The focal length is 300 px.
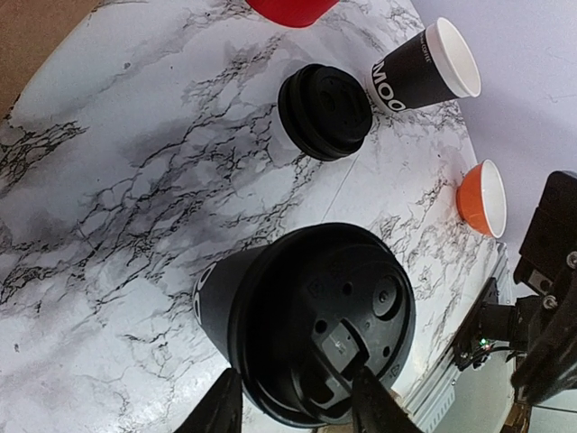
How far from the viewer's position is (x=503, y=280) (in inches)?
21.42

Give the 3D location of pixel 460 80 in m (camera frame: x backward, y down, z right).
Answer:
(-0.231, -0.130, 0.153)

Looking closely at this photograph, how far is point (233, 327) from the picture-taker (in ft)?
0.316

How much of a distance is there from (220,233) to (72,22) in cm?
19.2

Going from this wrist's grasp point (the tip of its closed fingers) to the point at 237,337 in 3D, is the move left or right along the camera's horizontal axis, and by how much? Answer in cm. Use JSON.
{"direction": "left", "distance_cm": 1.9}

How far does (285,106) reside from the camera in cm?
23.8

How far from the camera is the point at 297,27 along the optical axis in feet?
0.872

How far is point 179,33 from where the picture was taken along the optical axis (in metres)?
0.197

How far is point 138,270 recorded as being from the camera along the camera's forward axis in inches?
6.82

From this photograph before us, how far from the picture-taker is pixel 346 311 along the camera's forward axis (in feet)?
0.338

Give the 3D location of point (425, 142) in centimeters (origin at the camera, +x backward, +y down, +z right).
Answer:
(-38.0, -10.8, 18.0)

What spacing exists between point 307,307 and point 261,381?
0.030m

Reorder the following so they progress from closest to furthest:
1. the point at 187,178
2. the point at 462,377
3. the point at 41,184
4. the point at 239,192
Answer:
the point at 41,184 → the point at 187,178 → the point at 239,192 → the point at 462,377

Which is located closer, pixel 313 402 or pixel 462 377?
pixel 313 402

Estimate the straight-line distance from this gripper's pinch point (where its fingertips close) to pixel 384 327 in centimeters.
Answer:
4.2

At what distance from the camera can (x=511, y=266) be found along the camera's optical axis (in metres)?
0.567

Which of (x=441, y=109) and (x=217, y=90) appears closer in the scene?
(x=217, y=90)

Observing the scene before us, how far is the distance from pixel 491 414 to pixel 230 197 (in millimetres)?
773

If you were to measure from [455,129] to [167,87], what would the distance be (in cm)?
44.9

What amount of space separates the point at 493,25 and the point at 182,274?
25.00 inches

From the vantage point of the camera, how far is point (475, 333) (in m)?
0.413

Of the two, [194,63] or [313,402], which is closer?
[313,402]

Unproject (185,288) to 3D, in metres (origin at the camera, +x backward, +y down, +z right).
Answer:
(-0.190, 0.043, -0.072)

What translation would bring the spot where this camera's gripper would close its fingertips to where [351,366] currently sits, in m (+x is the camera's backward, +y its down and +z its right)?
(-0.011, 0.001, 0.020)

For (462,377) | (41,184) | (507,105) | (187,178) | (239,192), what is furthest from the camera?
(507,105)

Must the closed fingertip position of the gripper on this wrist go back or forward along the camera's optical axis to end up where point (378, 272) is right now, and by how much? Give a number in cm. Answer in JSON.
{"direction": "forward", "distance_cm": 2.0}

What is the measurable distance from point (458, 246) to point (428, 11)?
44.3cm
